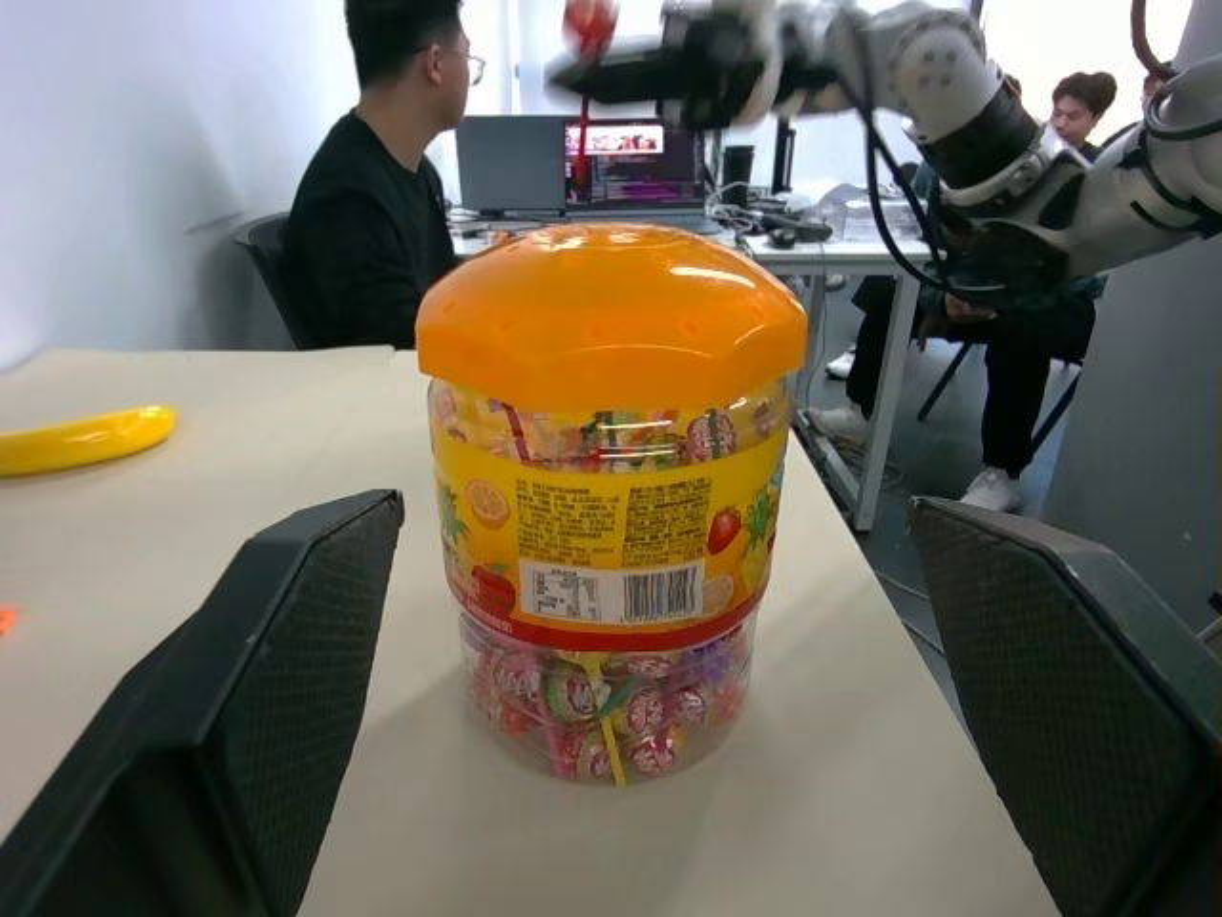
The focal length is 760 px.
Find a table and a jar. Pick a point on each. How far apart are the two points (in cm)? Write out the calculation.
Table: at (230, 574), depth: about 7.0 cm
Jar: at (611, 480), depth: about 23.2 cm
Gap across the image: about 3.6 cm
Depth gap = 23.2 - 7.0 = 16.2 cm
Distance = sqrt(gap across the image^2 + depth gap^2) = sqrt(3.6^2 + 16.2^2) = 16.6 cm
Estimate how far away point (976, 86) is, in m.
0.387
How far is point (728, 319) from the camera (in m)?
0.218
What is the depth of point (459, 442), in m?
0.249
